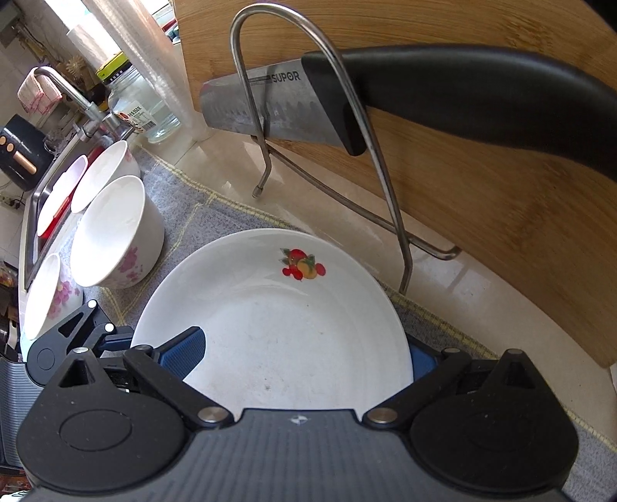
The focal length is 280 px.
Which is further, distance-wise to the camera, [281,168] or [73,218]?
[73,218]

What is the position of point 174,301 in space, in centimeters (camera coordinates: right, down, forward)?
(-8.7, 2.8, 18.5)

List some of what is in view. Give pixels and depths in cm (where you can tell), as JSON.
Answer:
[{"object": "wire stand", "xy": [309, 135]}, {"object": "glass jar", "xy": [143, 108]}, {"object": "tap", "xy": [77, 100], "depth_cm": 43.7}]

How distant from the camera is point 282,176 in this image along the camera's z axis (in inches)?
9.03

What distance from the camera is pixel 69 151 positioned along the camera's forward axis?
72.1 centimetres

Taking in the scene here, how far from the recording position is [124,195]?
0.23m

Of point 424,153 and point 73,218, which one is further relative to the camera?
point 73,218

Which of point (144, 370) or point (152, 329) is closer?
point (144, 370)

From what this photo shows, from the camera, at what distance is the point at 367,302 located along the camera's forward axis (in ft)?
0.46

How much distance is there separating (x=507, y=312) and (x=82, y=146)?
3.789 ft

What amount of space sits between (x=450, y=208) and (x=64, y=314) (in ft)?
1.14

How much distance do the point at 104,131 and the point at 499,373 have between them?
793mm

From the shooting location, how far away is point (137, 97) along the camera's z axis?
0.29 metres

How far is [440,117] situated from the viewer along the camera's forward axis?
67 millimetres

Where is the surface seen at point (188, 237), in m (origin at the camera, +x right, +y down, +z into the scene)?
(-0.097, -0.020, 0.237)

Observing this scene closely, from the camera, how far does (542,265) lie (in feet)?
0.25

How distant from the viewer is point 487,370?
7.4cm

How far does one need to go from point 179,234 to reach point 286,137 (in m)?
0.14
